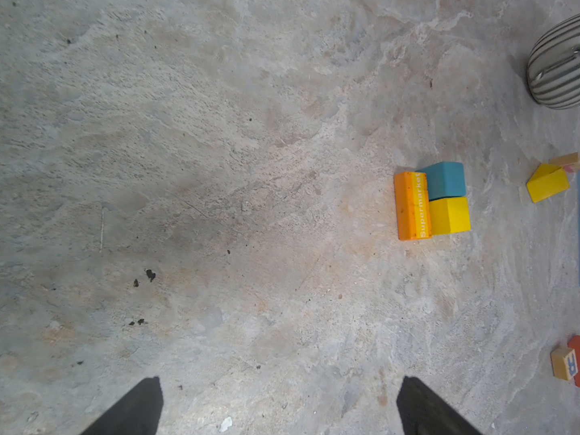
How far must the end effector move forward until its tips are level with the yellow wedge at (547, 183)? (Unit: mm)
That'd be 279 millimetres.
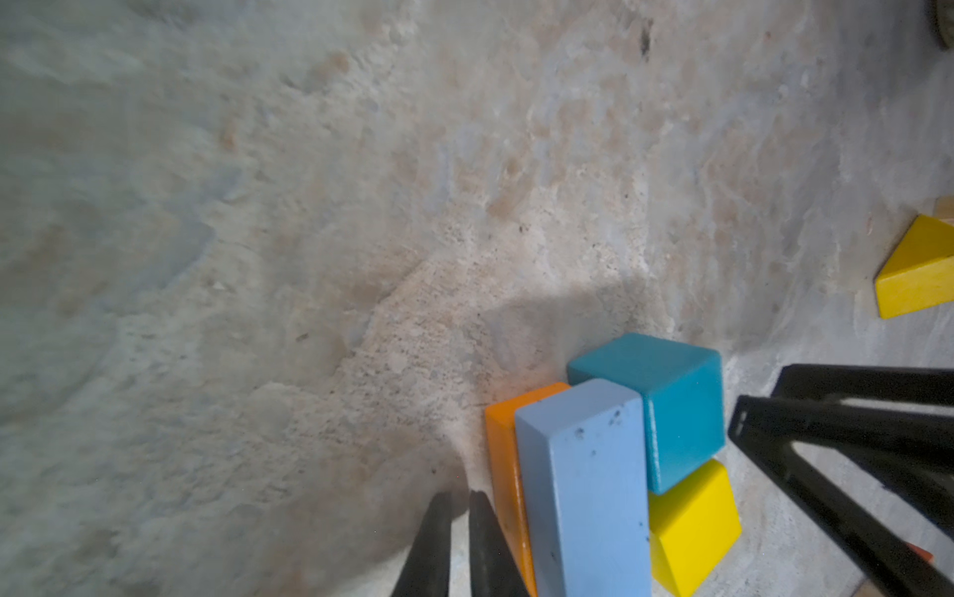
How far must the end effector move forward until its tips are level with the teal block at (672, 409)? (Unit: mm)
That'd be 5 millimetres.
